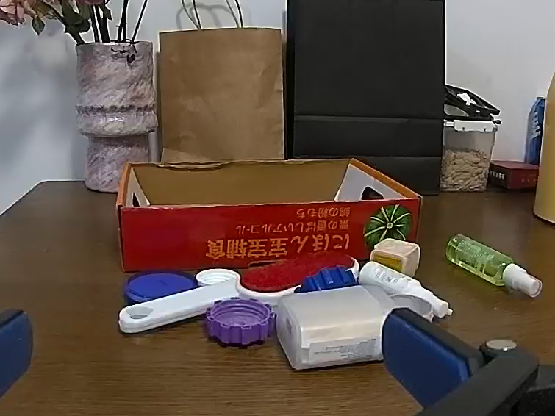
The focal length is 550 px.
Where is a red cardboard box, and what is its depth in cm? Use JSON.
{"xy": [264, 243], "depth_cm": 56.7}
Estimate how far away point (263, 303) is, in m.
0.441
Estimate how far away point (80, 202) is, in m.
0.821
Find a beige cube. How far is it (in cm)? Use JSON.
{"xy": [396, 256], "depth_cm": 52.0}
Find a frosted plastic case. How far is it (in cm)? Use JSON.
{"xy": [330, 328], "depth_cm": 37.5}
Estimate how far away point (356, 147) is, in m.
0.858
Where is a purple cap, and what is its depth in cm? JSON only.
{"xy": [242, 322], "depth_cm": 41.1}
